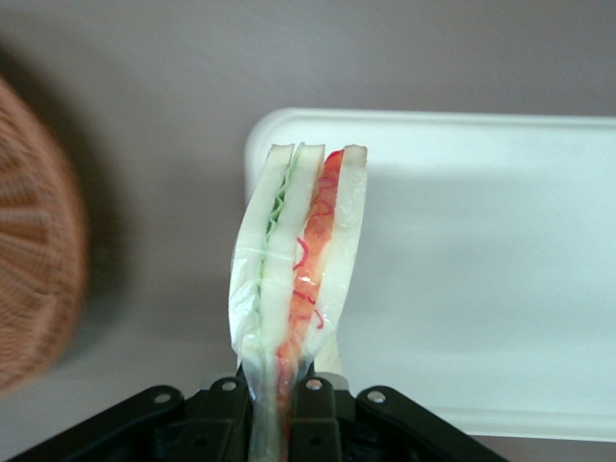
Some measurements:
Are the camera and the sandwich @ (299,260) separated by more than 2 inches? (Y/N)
Y
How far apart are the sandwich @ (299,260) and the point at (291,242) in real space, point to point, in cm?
Straight line: 0.7 centimetres.
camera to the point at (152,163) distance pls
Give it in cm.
27.5 centimetres.
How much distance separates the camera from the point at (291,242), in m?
Somewhere near 0.133 metres.
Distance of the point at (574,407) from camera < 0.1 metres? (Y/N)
N
